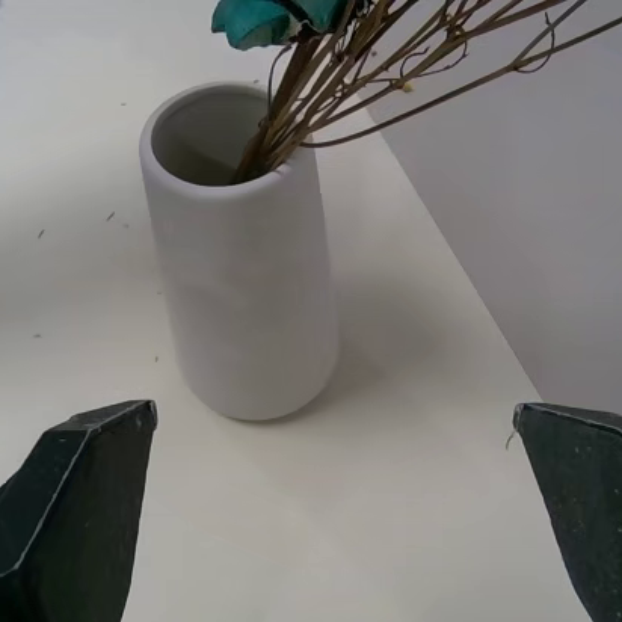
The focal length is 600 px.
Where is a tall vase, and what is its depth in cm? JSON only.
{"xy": [243, 252], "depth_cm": 20.5}
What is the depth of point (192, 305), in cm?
23.2
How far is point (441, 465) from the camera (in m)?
0.286
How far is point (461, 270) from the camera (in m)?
0.347
